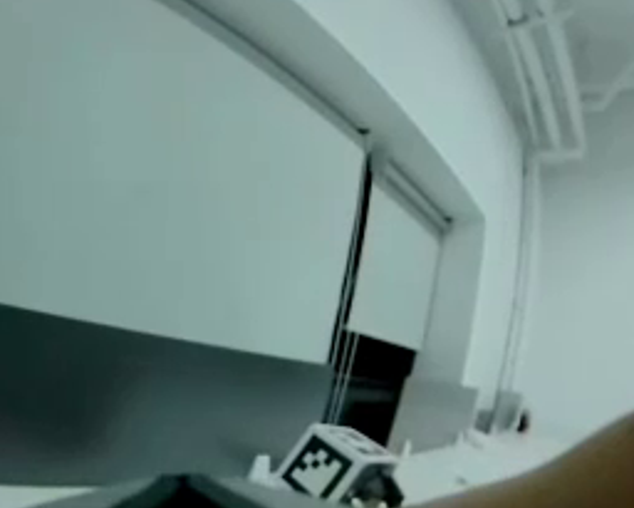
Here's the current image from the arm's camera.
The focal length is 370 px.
[request] In terms of distance from the camera, does the point at <221, 424> exceed the point at <256, 189>? (Y/N)
[reply] N
[request] Please compute the straight-line distance between the point at <196, 407> and the point at <199, 209>. No need to be exact.
[reply] ~0.42 m
[request] From the camera, how far is the point at <199, 209>? No need to be exact.
[reply] ~0.78 m
[request] how far between the point at <298, 459> and the point at <390, 100>
No need to be exact.
[reply] ~1.10 m
